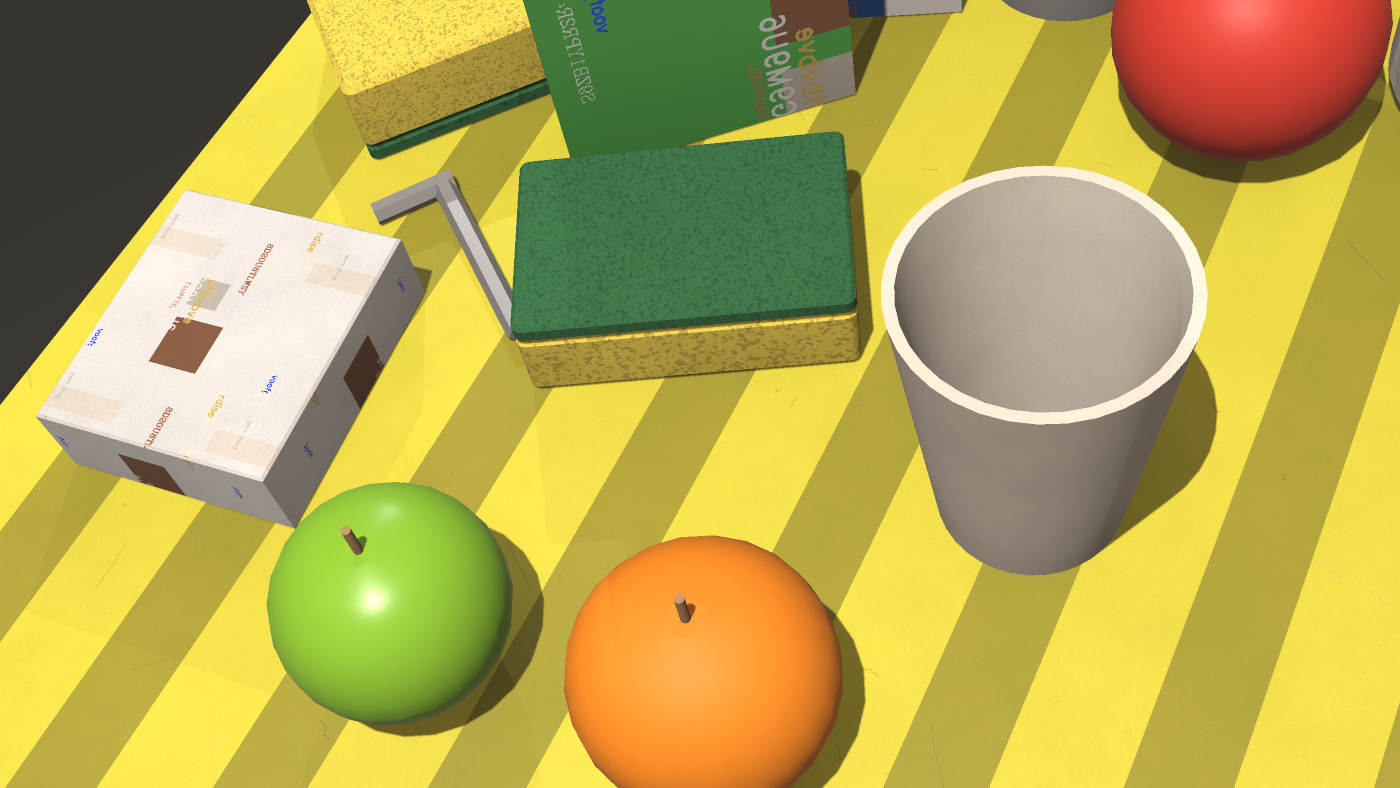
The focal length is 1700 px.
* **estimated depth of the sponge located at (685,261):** 48.1 cm
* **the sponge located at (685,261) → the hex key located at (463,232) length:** 8.5 cm
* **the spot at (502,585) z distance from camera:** 42.8 cm
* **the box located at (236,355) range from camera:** 48.7 cm
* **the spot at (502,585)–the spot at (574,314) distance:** 8.6 cm
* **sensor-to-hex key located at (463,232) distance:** 52.9 cm
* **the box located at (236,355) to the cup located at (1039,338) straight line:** 22.5 cm
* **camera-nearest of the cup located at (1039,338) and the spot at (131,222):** the cup located at (1039,338)
